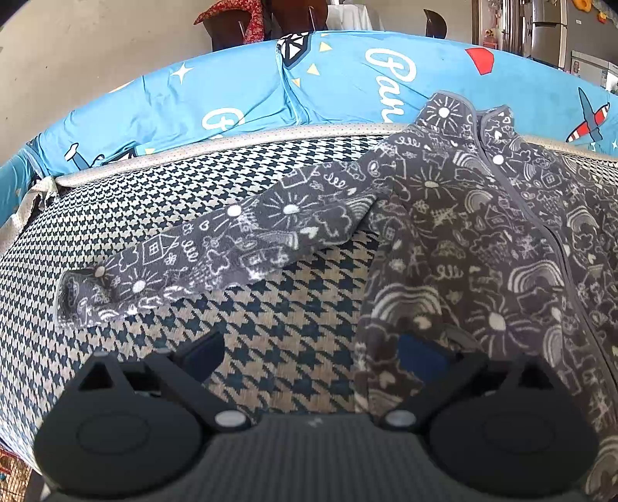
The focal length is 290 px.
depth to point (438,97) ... 32.7 cm
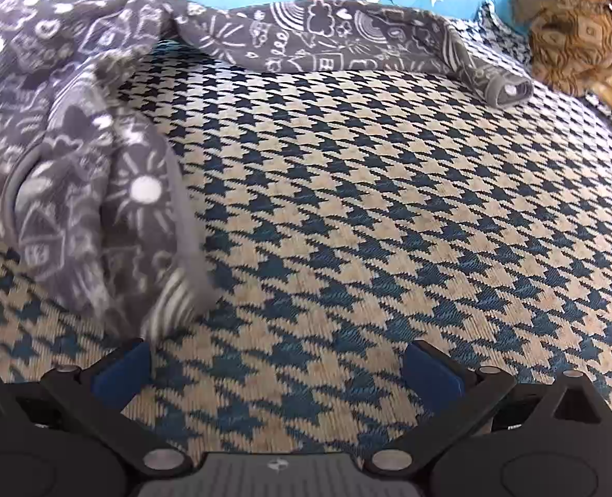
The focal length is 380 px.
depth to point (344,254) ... 18.4 cm
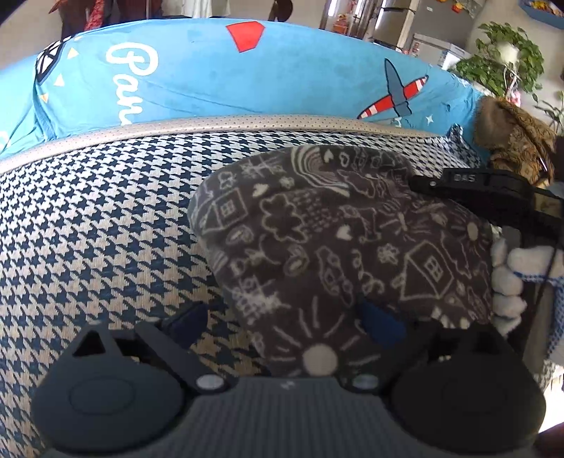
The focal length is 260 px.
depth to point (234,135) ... 34.7 cm
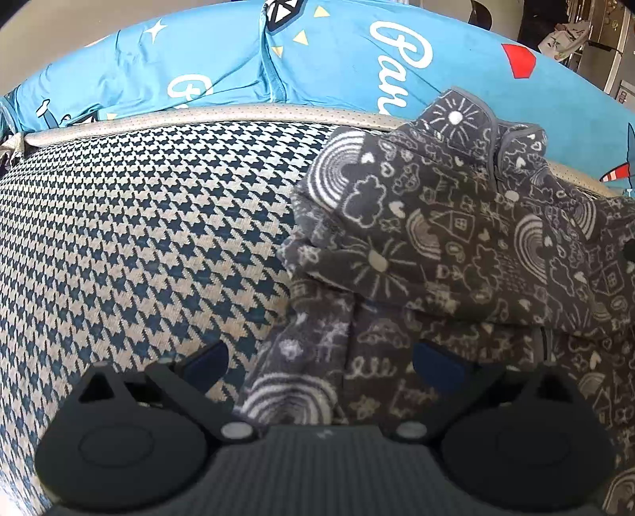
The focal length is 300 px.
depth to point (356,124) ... 32.7 cm
